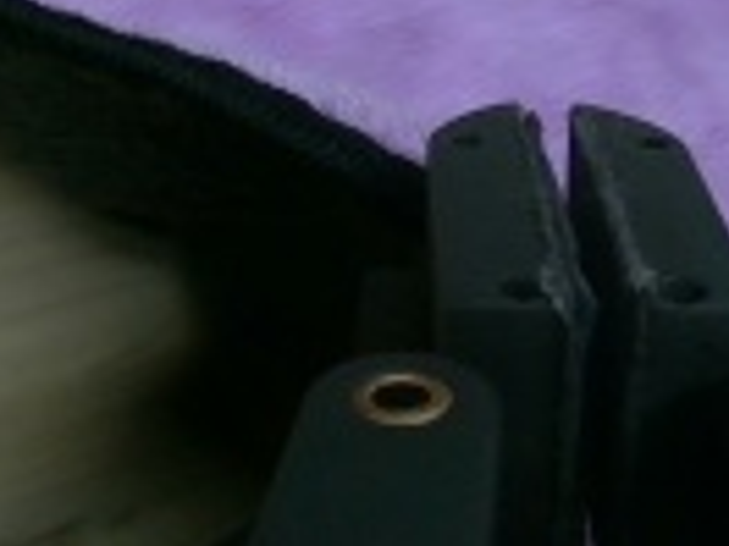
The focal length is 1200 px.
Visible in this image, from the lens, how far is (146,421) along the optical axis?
0.17 meters

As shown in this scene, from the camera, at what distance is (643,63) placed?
0.792ft

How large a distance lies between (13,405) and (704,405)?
0.375 feet

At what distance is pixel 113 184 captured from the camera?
17.7cm

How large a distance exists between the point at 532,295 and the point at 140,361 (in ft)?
0.35

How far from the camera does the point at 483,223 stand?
90 millimetres

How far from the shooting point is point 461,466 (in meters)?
0.07

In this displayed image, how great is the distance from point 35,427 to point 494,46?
0.12 meters

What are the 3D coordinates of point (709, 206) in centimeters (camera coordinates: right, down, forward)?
(2.7, -0.5, 9.2)

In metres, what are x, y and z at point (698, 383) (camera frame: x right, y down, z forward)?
(0.022, 0.007, 0.080)

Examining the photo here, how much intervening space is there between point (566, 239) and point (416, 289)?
12mm

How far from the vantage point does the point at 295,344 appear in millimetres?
183

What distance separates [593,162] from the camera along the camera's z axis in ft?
0.33

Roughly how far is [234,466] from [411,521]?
0.11 metres

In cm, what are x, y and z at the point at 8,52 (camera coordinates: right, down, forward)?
(-4.0, -2.5, 13.6)

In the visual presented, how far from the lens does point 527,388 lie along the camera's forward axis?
0.267 ft

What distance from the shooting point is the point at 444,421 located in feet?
0.23
